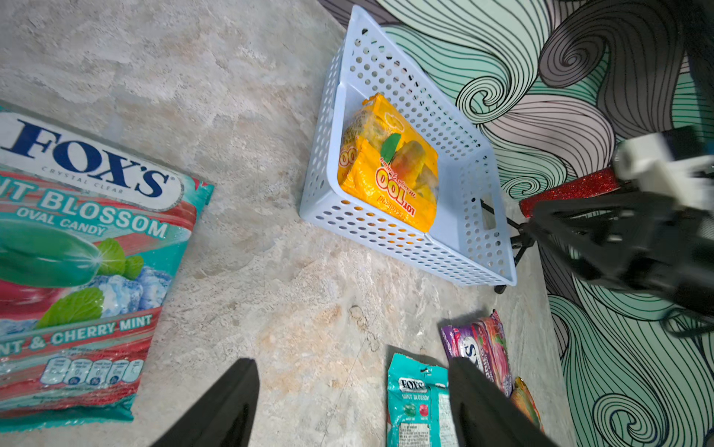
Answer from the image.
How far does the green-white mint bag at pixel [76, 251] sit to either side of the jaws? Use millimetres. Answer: left 162 mm
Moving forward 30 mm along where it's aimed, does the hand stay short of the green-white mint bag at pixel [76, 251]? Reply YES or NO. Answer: YES
